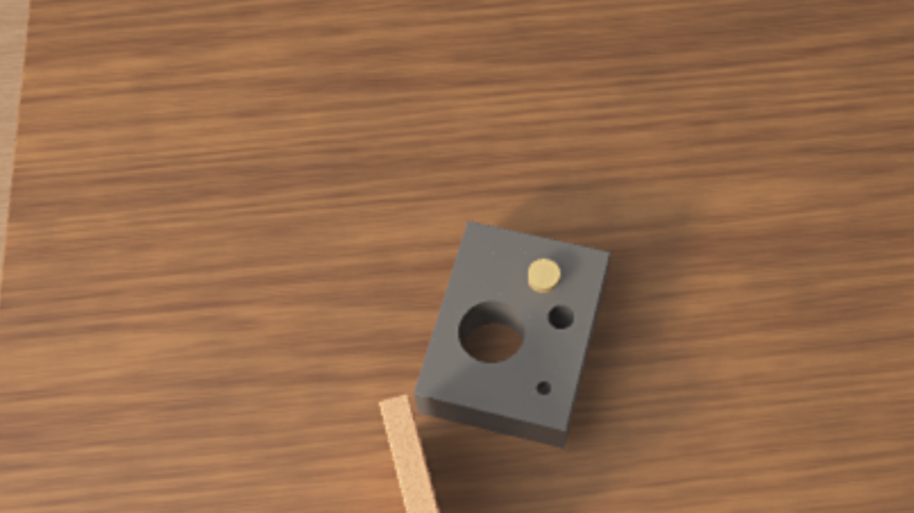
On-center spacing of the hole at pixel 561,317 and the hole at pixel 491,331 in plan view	4.3 cm
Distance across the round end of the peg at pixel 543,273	1.9 cm
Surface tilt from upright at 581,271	90°
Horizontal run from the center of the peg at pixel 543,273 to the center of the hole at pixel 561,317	2.8 cm
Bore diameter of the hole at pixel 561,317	1.6 cm
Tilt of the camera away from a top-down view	26°
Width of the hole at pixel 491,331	4.1 cm
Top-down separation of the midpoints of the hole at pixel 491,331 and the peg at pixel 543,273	4.7 cm
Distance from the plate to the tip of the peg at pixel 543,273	0.7 cm
